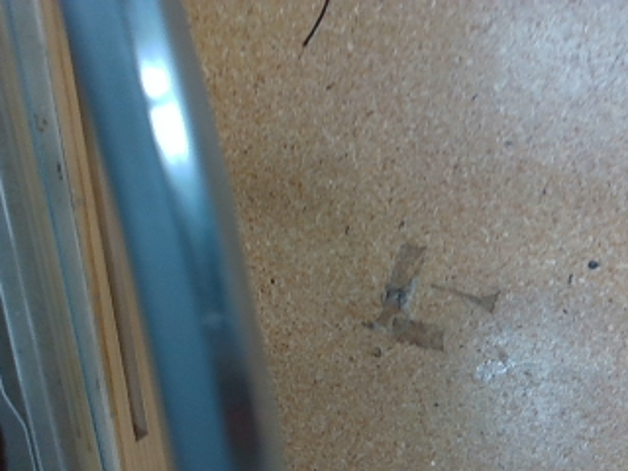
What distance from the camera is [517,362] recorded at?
258 mm

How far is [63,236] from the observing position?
229 mm

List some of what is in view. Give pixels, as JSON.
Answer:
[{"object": "blurred grey bar handle", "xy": [167, 236]}]

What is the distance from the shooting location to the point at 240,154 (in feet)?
0.922

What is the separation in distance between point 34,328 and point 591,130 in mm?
225

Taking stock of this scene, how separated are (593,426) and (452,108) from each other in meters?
0.146

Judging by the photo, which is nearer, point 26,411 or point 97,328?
point 26,411

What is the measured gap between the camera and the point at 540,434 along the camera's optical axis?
0.847ft

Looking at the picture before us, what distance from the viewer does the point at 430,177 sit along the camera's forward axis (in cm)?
25.9

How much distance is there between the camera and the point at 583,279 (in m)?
0.248

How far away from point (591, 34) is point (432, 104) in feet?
0.217

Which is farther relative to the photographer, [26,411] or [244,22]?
[244,22]

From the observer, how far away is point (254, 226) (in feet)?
0.929

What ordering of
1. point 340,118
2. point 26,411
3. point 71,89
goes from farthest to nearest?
point 340,118, point 71,89, point 26,411

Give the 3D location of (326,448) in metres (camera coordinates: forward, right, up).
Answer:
(0.285, 0.001, -0.101)

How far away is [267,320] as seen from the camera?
0.939 ft

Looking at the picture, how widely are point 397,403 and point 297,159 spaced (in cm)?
12.0

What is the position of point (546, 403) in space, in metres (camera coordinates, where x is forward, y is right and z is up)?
(0.256, 0.094, -0.072)
